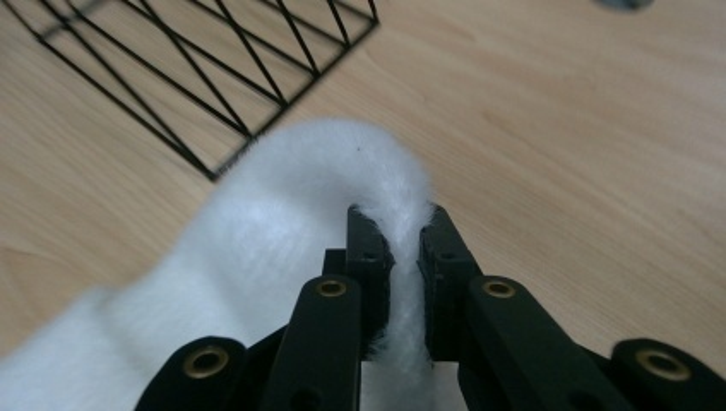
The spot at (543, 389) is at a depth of 4.7 cm.
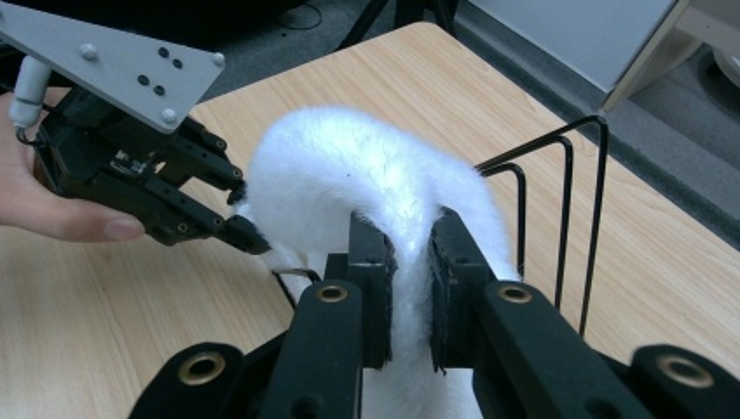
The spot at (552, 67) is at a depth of 135.5 cm.
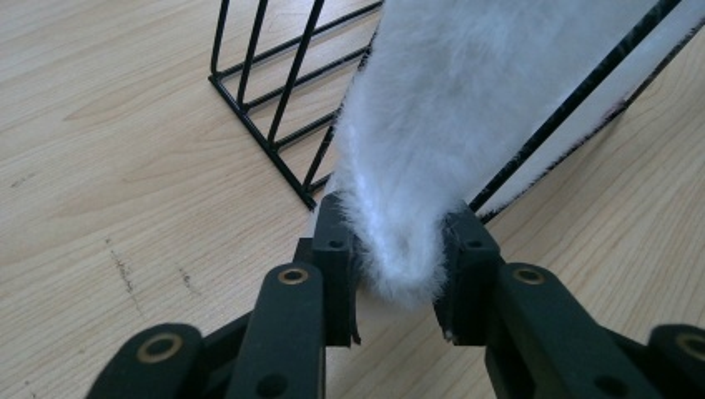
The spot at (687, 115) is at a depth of 21.6 cm.
